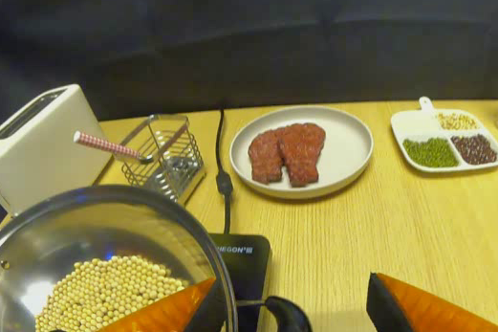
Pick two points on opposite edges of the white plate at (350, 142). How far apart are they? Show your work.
Actual size ≈ 20.6 cm
Opposite edges: (229, 152), (371, 152)
Size in pixels = 371 − 229 = 142 px
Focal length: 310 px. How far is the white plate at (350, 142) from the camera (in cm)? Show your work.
Depth = focal length × actual size / size in pixels = 310 × 20.6 / 142 = 45.0 cm
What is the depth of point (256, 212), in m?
0.380
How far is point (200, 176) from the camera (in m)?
0.430
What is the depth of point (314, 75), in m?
0.556
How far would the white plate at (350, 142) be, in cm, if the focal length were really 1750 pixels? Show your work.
Depth = focal length × actual size / size in pixels = 1750 × 20.6 / 142 = 253.9 cm
